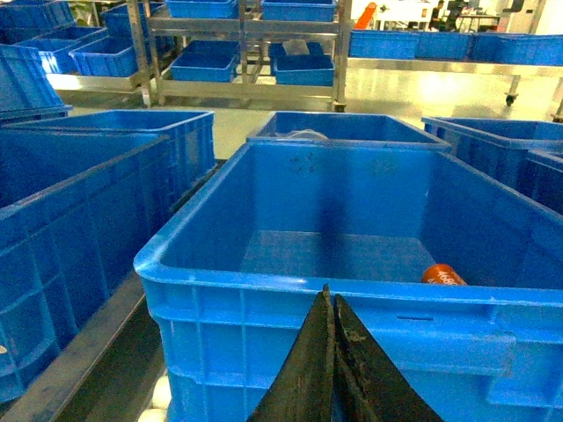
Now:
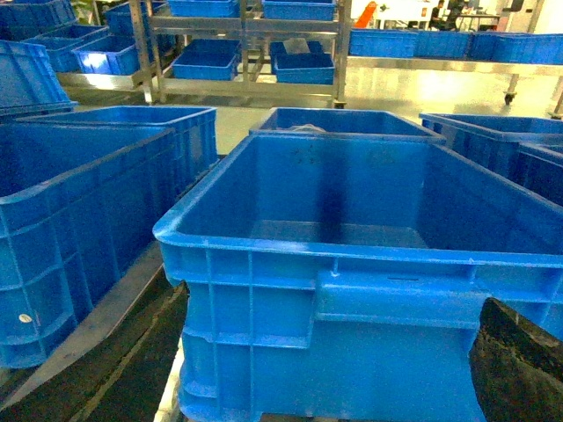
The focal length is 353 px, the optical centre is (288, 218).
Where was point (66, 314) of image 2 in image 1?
[47, 341]
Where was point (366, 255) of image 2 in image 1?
[373, 293]
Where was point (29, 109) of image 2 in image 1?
[21, 114]
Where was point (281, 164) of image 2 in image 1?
[280, 173]
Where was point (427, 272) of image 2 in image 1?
[441, 310]
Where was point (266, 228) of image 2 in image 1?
[263, 238]
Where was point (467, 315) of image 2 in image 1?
[490, 360]
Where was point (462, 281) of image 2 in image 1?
[482, 321]
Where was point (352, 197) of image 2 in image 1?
[353, 206]
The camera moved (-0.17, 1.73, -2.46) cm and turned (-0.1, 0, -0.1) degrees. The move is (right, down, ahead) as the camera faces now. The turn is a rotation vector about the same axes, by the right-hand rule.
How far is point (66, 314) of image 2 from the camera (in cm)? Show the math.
Match in image 1: (47, 341)
Lens distortion: small
With the camera's turn undone = (47, 341) rotated by (0.1, 0, 0.1) degrees = (47, 340)
Parallax in y = 340 − 314 = 26 px
Pixels from centre = 340 − 218 = 122 px
Depth = (focal length × move down − pixels from centre × move ahead) ÷ parallax = (353 × 1.73 − 122 × (-2.46)) ÷ 26 = (610.69 − (-300.12)) ÷ 26 = 910.81 ÷ 26 = 35.0 cm
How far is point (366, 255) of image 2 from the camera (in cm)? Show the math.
Match in image 1: (373, 293)
Lens distortion: small
With the camera's turn undone = (373, 293) rotated by (0.1, 0, 0.1) degrees = (373, 293)
Parallax in y = 293 − 255 = 38 px
Pixels from centre = 293 − 218 = 75 px
Depth = (focal length × move down − pixels from centre × move ahead) ÷ parallax = (353 × 1.73 − 75 × (-2.46)) ÷ 38 = (610.69 − (-184.5)) ÷ 38 = 795.19 ÷ 38 = 20.9 cm
